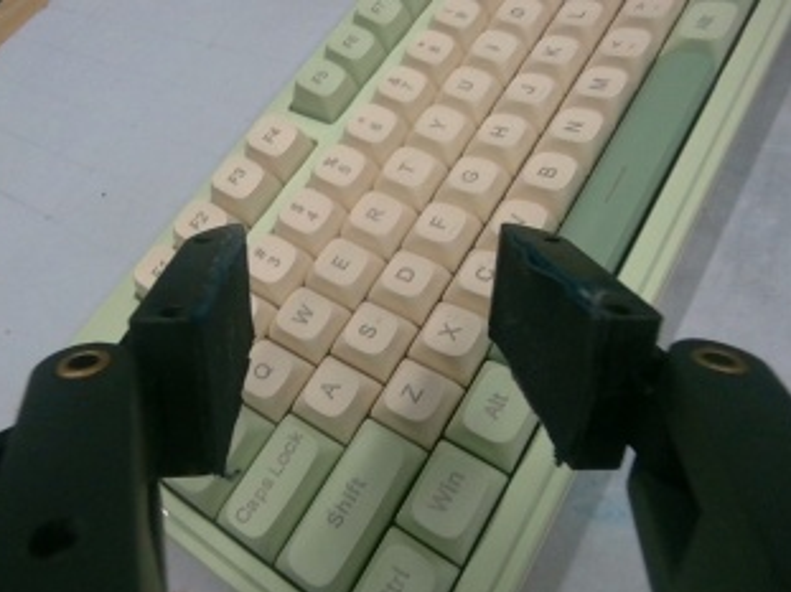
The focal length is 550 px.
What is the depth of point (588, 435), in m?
0.08
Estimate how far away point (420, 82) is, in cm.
18.1
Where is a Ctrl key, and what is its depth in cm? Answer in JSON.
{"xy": [408, 578], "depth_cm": 11.7}
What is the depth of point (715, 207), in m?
0.17
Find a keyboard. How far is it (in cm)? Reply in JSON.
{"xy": [471, 115], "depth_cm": 17.6}
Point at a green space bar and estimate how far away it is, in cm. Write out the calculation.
Pixel: (604, 222)
Edges: (613, 135), (668, 167)
Size in pixels = sqrt((668 - 613)**2 + (167 - 135)**2) = 64 px
Physical size ~ 1.8 cm
Depth = focal length * physical size / size in pixels = 550 * 1.8 / 64 = 15.5 cm
